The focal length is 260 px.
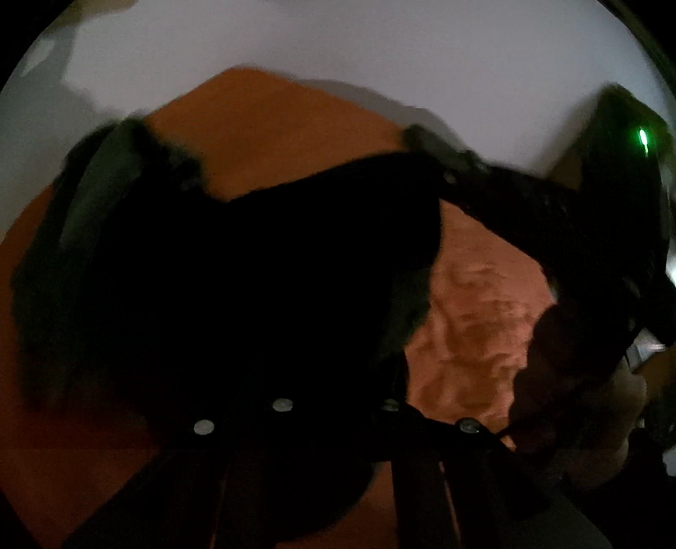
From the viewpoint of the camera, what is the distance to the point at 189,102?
0.555m

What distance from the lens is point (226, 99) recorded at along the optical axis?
2.029ft

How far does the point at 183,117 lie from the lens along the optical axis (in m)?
0.506

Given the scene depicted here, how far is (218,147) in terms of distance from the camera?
1.563ft

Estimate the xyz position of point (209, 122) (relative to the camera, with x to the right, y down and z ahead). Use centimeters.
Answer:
(-32.8, -43.0, 52.3)

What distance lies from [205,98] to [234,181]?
49.1 cm

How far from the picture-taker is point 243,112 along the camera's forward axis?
59.5 cm

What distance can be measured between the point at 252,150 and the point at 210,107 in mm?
301

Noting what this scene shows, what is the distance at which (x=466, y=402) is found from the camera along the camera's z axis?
373mm

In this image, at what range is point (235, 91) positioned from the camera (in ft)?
2.192

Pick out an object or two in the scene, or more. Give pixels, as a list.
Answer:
- dark garment [237,270]

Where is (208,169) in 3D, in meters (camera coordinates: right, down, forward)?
(-0.246, -0.229, 0.429)

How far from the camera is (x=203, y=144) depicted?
0.468 meters
